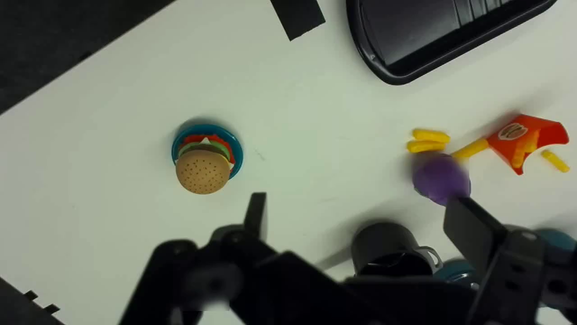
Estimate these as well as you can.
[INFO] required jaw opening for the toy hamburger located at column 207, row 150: 94 millimetres
